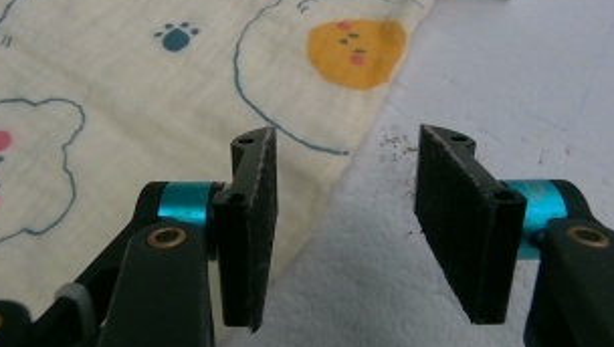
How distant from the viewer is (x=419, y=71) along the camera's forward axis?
6.33 inches

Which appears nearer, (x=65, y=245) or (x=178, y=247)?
(x=178, y=247)

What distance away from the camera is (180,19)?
17.2 centimetres

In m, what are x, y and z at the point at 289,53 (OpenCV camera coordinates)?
(-0.007, -0.046, 0.164)

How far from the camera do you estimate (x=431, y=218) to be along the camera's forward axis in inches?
3.82

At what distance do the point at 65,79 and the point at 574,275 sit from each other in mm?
164

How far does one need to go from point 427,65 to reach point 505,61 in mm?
31

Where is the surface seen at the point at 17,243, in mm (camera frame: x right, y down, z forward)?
(-84, 20, 127)

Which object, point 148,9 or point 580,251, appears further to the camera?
point 148,9

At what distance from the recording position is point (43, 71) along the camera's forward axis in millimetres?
158

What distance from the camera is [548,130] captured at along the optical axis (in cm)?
14.9

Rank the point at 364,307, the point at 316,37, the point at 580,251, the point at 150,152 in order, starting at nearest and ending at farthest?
the point at 580,251 → the point at 364,307 → the point at 150,152 → the point at 316,37

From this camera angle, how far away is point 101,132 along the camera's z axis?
14.6cm

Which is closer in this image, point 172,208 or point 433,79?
point 172,208

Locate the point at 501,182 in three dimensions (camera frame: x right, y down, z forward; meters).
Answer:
(0.036, 0.002, 0.081)

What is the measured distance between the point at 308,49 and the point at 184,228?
11.2cm

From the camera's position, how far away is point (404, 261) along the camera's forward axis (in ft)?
0.41

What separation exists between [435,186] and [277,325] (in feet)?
0.18

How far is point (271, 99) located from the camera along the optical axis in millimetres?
153

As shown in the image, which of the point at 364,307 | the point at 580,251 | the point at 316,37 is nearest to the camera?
the point at 580,251

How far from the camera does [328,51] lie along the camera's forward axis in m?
0.17

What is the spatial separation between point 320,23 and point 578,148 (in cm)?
10.3

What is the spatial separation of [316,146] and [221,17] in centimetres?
7.2
